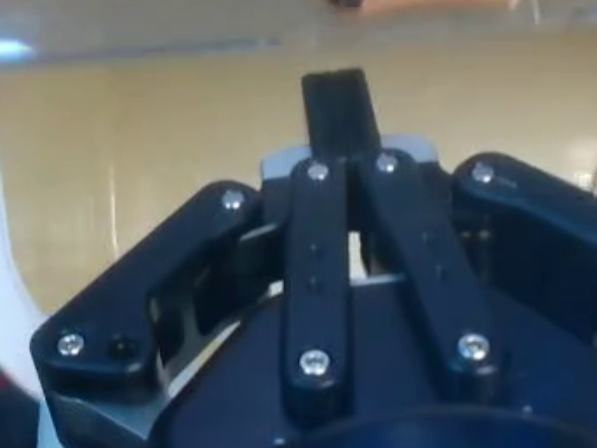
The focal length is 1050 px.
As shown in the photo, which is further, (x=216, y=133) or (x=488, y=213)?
(x=216, y=133)

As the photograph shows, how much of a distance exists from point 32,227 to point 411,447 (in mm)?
294

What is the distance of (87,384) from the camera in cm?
15.8

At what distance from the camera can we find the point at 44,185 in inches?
16.10

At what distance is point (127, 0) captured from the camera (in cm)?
23.6

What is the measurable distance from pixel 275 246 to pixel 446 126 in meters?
0.31

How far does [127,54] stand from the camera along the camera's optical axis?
25.5cm

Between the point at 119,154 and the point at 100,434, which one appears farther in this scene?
the point at 119,154

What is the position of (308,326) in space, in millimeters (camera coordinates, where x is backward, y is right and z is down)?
(-148, 1, 14)

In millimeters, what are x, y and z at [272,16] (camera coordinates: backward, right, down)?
(-240, -6, -46)

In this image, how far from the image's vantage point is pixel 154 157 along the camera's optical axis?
497 mm

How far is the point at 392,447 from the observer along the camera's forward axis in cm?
12.5

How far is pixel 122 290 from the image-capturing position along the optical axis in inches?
6.60

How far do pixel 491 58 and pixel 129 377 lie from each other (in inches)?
14.26

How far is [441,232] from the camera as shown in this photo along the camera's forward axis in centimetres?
16.4

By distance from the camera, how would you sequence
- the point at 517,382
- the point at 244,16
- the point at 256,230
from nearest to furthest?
the point at 517,382 → the point at 256,230 → the point at 244,16

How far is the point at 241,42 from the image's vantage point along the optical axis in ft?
0.81

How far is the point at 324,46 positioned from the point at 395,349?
114 millimetres

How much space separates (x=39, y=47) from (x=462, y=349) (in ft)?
0.49

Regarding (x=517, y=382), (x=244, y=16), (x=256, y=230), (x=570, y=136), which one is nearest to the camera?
(x=517, y=382)

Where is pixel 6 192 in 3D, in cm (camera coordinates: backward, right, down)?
(-37.5, -10.5, -1.1)

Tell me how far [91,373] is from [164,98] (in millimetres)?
353

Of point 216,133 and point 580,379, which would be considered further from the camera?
point 216,133
